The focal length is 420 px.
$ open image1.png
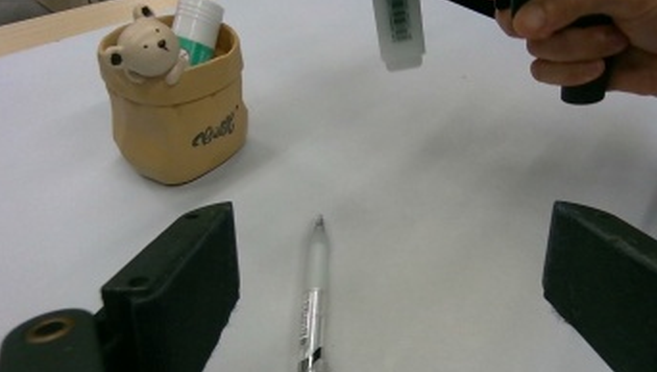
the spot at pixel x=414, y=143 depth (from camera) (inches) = 13
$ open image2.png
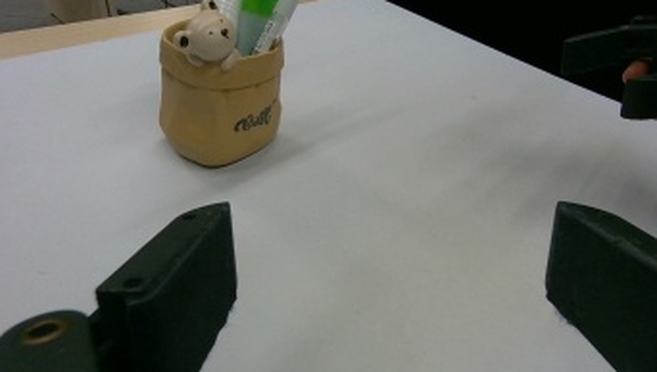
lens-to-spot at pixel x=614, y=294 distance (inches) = 3
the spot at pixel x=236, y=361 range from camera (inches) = 8
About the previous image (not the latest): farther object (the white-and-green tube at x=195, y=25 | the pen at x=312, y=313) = white-and-green tube
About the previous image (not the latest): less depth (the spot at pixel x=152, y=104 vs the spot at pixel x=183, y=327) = spot at pixel x=183, y=327
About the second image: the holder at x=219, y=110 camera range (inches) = 10
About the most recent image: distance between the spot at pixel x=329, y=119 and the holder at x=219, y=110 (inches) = 5
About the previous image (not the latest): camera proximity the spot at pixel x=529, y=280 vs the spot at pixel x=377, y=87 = spot at pixel x=529, y=280
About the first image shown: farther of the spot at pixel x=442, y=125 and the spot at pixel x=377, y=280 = spot at pixel x=442, y=125
